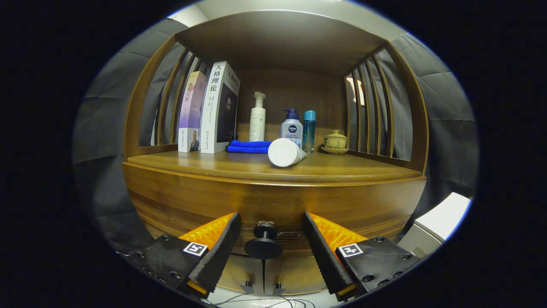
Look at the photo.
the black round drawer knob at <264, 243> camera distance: 4 inches
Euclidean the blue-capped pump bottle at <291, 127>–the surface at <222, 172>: 11 inches
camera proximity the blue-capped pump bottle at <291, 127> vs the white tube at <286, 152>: the white tube
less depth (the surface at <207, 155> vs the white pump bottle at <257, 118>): the surface at <207, 155>
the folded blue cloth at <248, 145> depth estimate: 13 inches
